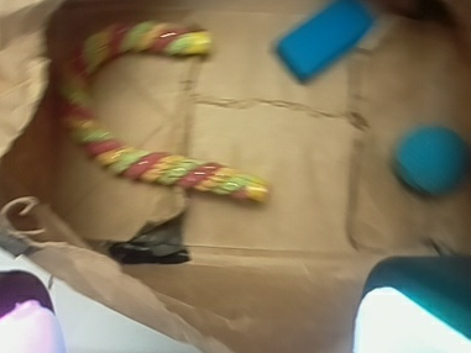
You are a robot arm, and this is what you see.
Measured end to end, the blue block near (325, 36) is approximately 6.5 cm.
The blue ball near (433, 161) has a width of 4.1 cm.
The range from the camera to the blue ball near (433, 161) is 22.5 cm.
A grasp on the blue block near (325, 36) requires a jaw opening of about 3.2 cm.
